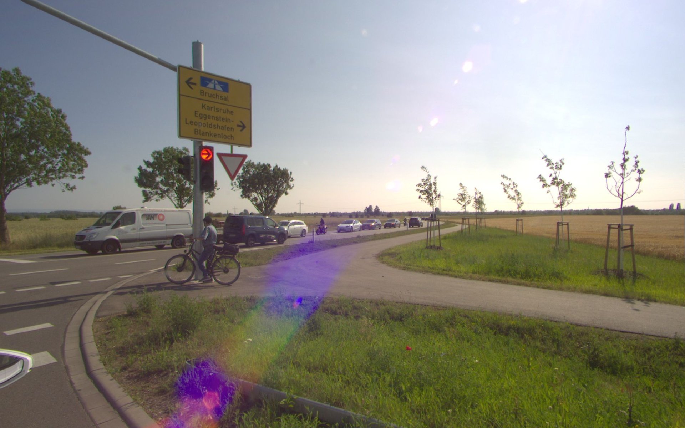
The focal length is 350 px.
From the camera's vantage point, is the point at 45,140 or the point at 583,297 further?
the point at 45,140

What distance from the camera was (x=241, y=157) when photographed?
980 cm

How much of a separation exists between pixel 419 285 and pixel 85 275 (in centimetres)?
941

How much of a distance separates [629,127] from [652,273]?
16.6 ft

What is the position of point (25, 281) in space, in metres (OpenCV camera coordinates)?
(-8.24, 1.52, 9.10)

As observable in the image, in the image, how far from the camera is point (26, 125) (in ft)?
77.8

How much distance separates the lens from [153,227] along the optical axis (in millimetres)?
19299

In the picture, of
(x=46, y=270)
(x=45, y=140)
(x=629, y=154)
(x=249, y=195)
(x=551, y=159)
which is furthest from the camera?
(x=249, y=195)

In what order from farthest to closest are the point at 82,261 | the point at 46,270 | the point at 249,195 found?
the point at 249,195
the point at 82,261
the point at 46,270

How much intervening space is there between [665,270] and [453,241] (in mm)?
13605

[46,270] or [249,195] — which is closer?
[46,270]

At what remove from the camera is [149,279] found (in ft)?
29.8

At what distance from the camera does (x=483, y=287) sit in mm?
9464

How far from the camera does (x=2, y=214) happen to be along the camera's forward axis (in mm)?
25789

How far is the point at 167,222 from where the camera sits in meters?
20.0

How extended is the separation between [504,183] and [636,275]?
26249 mm

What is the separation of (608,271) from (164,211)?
21.1 m

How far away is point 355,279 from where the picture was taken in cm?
1040

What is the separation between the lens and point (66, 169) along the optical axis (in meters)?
26.2

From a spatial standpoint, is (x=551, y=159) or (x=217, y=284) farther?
(x=551, y=159)

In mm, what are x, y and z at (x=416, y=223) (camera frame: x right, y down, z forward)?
(11946, 493, 57014)

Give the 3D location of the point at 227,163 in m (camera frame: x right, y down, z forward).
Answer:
(-3.18, -1.49, 9.63)

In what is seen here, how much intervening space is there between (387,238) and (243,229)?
1386 cm
